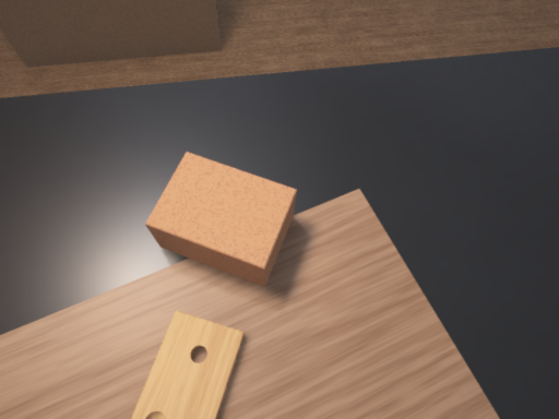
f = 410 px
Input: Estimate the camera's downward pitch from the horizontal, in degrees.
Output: 64 deg.
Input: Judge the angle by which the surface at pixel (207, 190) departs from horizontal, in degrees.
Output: 0 deg.
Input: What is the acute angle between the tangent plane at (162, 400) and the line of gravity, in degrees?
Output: 90 deg.
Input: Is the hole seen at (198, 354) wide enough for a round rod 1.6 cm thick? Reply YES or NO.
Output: NO.
